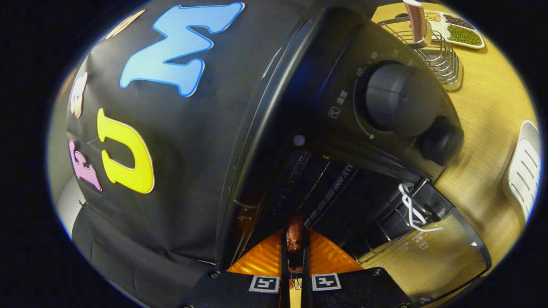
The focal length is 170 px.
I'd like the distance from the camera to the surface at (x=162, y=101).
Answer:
35.3 centimeters
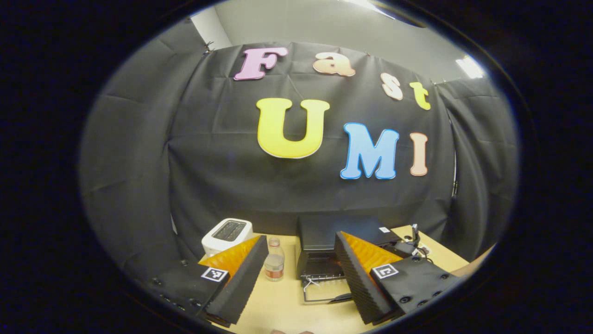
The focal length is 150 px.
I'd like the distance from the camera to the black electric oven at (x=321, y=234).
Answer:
44.8 centimeters
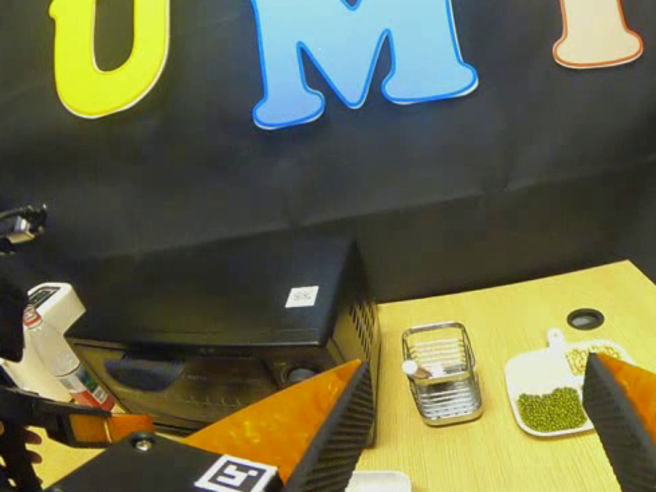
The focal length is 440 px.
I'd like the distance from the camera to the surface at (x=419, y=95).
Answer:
58.7 centimeters
